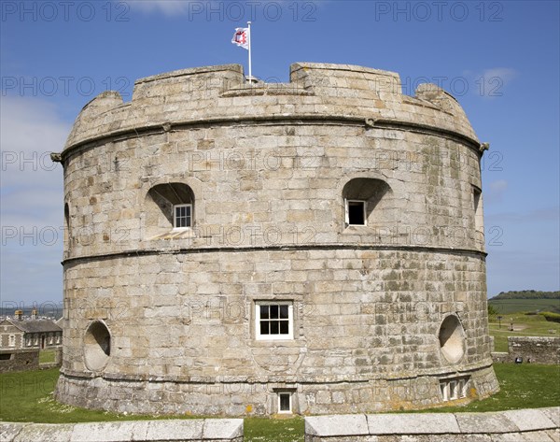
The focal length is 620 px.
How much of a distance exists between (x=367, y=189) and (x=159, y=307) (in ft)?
17.6

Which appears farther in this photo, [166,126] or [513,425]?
[166,126]

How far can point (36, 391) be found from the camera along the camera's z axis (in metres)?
17.5

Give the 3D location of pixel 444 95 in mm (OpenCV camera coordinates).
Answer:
(4227, -3209, 15789)

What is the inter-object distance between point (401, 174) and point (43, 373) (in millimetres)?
14831

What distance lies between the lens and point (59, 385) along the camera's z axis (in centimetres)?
1571

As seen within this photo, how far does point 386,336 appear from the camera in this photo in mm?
13336

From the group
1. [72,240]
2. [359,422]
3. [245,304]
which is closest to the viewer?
[359,422]

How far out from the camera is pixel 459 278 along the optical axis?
1487 cm

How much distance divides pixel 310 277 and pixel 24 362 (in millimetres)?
14268

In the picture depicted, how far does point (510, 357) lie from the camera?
22.6 m

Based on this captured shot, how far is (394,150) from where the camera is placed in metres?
13.9

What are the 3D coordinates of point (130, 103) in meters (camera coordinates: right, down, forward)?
(-3.56, -2.80, 14.64)

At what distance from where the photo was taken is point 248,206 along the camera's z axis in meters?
13.3

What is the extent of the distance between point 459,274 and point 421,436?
863cm

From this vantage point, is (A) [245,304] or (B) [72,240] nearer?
(A) [245,304]

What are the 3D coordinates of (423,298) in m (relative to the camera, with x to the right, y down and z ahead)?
(3.25, 1.76, 13.95)

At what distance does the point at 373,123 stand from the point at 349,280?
351cm

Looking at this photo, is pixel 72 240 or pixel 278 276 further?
pixel 72 240

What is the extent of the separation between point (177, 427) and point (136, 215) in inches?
318

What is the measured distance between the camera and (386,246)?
1354cm

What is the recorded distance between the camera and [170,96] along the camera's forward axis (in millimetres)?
14117

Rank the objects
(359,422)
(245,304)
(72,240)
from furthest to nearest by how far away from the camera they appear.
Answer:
(72,240) → (245,304) → (359,422)
